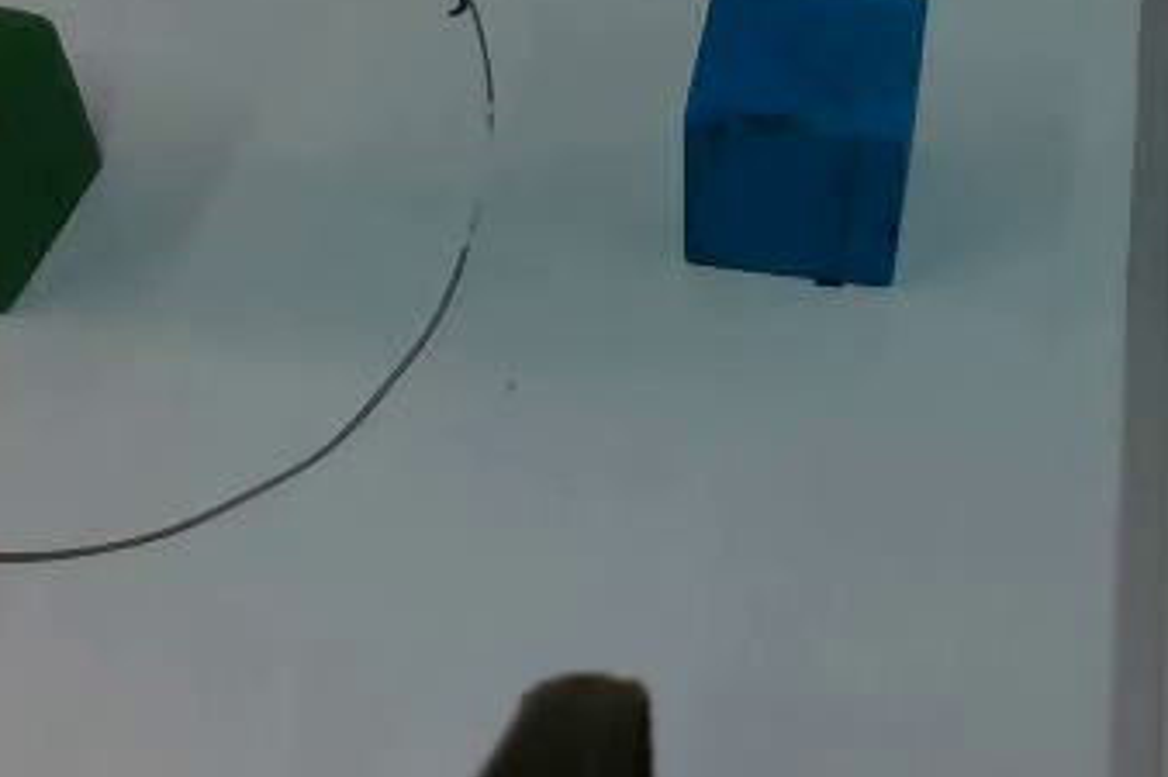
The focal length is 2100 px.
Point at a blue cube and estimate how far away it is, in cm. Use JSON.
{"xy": [810, 126], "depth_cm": 45.2}
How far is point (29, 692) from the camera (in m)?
0.422
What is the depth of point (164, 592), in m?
0.437
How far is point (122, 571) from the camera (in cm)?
44.0
